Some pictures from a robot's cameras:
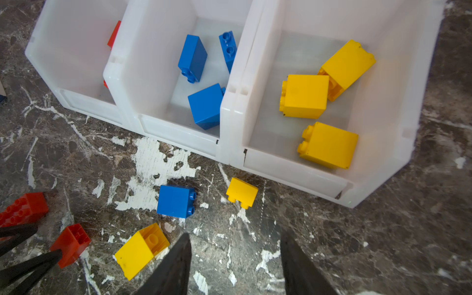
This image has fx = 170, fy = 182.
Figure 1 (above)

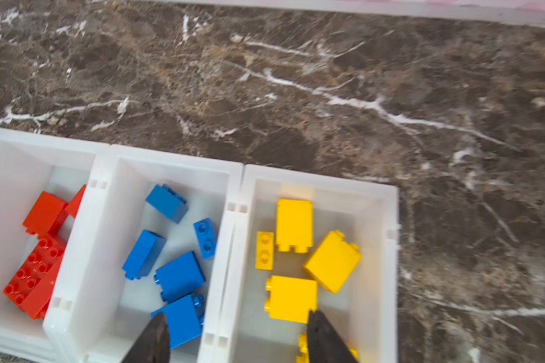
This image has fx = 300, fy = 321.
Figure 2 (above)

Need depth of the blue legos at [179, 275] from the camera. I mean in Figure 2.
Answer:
28.3 cm
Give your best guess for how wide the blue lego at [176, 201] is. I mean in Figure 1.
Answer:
4.2 cm
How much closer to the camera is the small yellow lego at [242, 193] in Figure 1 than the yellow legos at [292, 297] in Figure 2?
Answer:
6.9 cm
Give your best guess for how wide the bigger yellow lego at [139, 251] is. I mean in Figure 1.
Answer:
3.3 cm
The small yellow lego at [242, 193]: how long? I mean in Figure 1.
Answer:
3.1 cm
